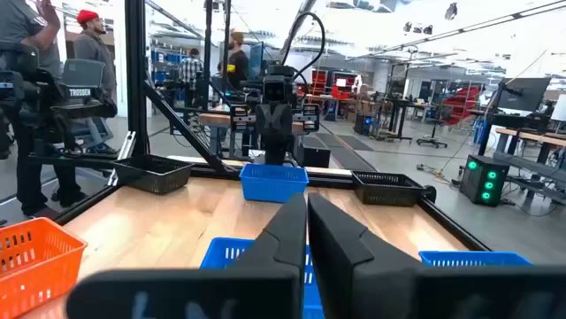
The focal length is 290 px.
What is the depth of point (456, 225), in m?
0.575
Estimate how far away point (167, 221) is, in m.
0.518
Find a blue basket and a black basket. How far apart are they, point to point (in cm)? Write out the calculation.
Blue basket: at (271, 182), depth ≈ 63.4 cm
Black basket: at (142, 171), depth ≈ 62.0 cm
Difference in the image plane ≈ 28.3 cm
Depth difference = 63.4 - 62.0 = 1.4 cm
Total distance = √(difference in the image plane² + depth difference²) = √(28.3² + 1.4²) = 28.3 cm
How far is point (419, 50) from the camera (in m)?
5.297
